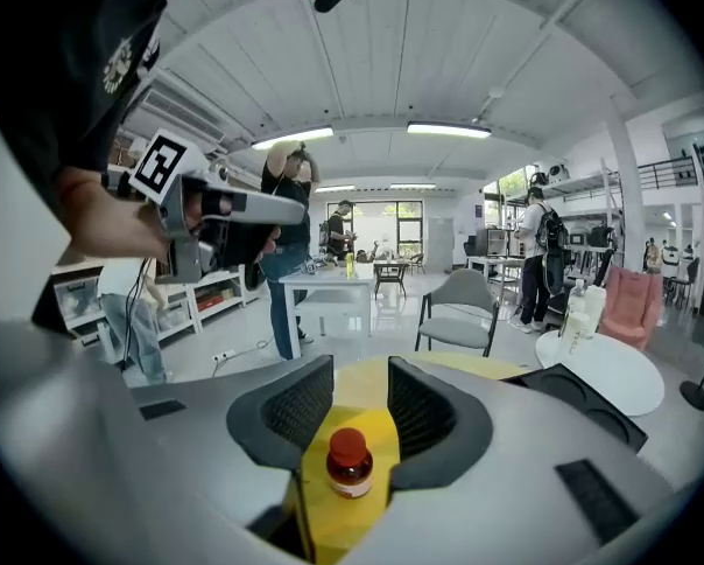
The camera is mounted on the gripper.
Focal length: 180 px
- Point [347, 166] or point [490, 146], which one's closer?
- Point [490, 146], by the look of it.
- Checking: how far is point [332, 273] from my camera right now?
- 1.27 m from the camera.
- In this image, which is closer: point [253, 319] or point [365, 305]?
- Point [365, 305] sits closer.
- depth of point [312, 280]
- That's 1.08 m.
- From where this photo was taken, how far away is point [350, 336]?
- 1.92 m.
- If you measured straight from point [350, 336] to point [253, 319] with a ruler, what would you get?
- ~1.45 m
